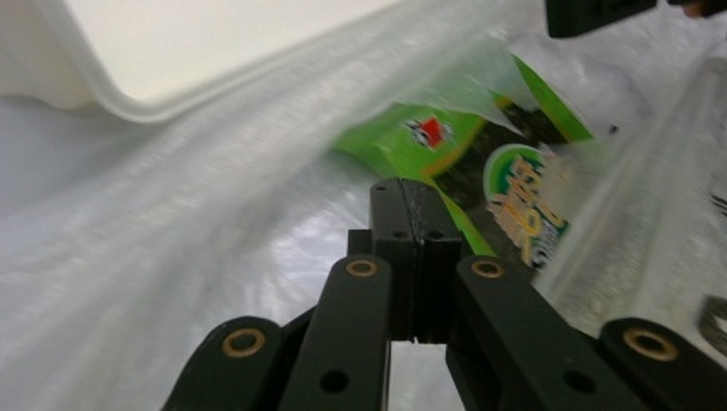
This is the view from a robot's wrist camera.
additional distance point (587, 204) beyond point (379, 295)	0.101 m
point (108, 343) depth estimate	0.109 m
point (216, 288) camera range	0.124 m
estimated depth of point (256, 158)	0.148 m
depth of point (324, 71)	0.170 m
